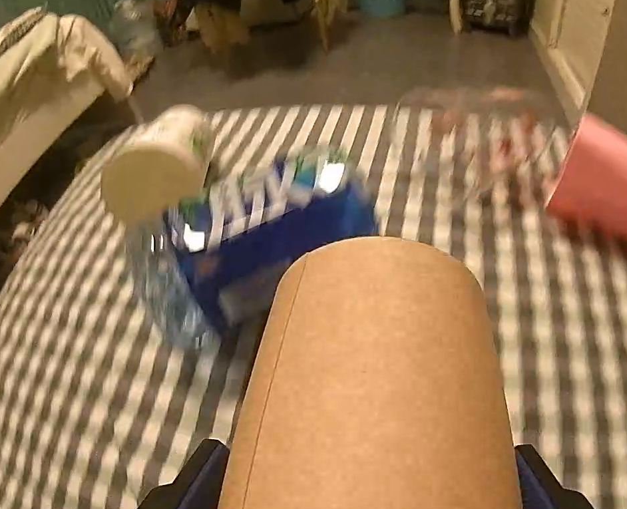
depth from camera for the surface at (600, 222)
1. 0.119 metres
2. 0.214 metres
2

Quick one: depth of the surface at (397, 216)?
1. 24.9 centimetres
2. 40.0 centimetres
1

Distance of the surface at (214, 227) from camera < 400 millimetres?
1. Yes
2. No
1

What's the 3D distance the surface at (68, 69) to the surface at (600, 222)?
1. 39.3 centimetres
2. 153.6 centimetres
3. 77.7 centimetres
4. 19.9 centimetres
2

